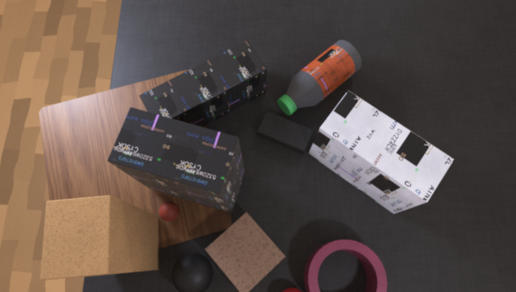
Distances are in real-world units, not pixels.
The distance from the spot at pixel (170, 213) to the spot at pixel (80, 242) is 6.6 inches.
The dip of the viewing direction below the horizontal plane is 73°.
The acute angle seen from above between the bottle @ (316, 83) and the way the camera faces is 51°.
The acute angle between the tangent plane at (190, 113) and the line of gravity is 0°.
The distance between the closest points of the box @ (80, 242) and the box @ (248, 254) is 2.8 inches.
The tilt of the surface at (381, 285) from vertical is 90°.
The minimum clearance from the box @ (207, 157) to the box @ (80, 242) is 1.3 inches.
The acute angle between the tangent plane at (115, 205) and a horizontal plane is 90°.
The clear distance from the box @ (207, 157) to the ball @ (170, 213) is 0.4 inches.
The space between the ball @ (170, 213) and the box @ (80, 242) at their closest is 0.2 inches.
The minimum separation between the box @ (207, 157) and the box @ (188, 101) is 0.3 inches.
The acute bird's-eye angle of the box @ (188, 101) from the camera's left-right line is 30°.
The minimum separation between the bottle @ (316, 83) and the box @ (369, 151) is 1.3 inches.
